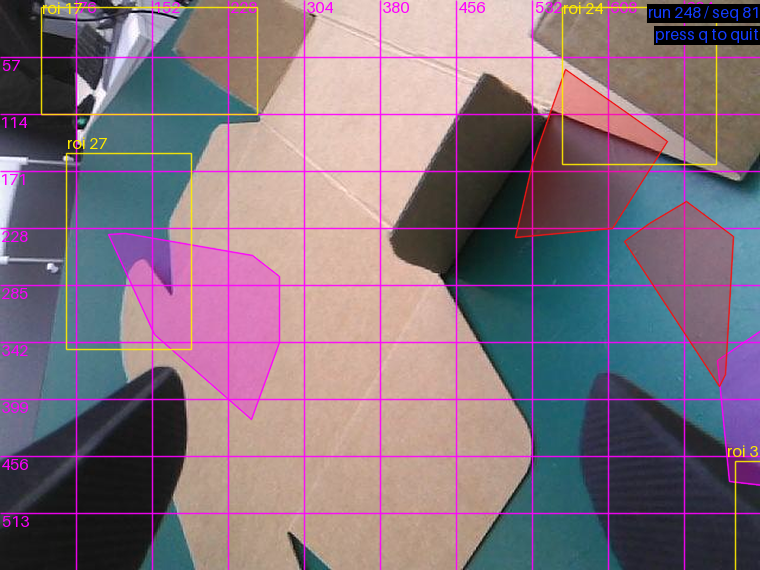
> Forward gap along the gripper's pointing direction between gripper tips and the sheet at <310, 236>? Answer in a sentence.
Looking down the gripper's axis, the fingertips are behind the sheet at <310, 236> by 29.7 centimeters.
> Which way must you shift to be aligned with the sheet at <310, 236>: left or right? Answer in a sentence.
Horizontally, the sheet at <310, 236> is offset from the gripper to the left.
